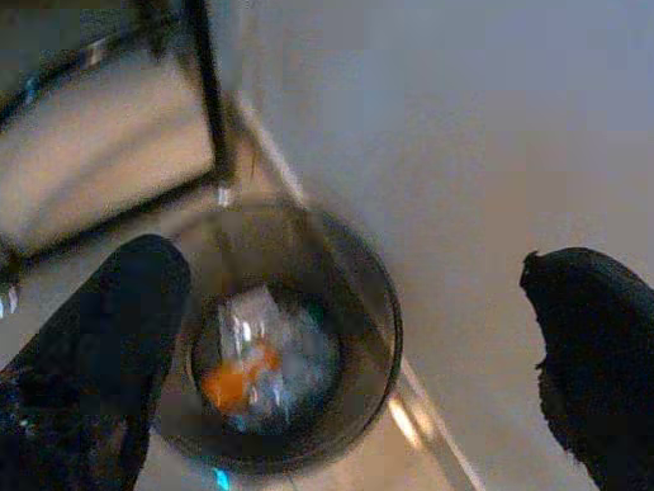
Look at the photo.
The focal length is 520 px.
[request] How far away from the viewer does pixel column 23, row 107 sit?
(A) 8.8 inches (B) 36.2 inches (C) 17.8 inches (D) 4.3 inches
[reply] (C) 17.8 inches
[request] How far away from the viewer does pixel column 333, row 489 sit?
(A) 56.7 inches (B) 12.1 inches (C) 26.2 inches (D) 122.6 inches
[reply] (C) 26.2 inches
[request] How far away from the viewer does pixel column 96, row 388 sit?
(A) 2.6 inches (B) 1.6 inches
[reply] (A) 2.6 inches
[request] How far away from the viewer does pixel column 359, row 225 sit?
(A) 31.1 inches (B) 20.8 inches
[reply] (B) 20.8 inches
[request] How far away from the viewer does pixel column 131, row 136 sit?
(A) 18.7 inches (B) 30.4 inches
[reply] (B) 30.4 inches
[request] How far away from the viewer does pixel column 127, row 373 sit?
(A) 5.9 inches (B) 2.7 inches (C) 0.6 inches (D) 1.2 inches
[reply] (B) 2.7 inches
